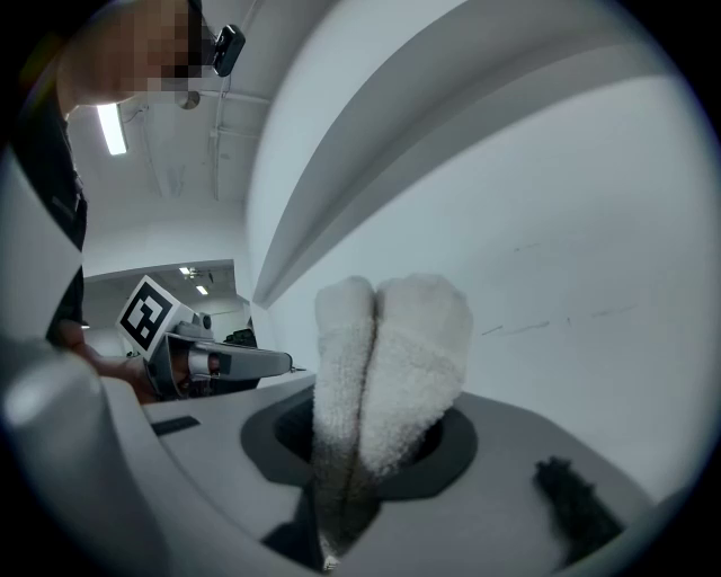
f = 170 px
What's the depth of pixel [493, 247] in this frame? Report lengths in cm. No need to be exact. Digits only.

25

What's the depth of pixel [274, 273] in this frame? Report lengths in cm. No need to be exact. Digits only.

119

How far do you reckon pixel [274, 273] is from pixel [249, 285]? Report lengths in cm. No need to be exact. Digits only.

122

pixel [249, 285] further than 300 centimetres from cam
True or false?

False

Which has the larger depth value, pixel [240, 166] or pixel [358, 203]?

pixel [240, 166]

